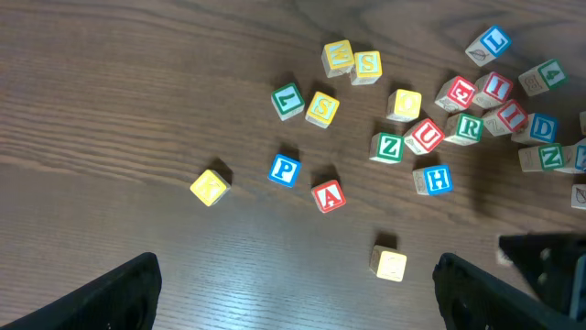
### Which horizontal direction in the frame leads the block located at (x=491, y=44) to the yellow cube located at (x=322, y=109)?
Left.

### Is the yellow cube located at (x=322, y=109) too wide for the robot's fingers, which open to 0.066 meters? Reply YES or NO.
NO.

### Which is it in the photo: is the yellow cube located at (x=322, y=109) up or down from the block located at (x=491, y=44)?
Down.

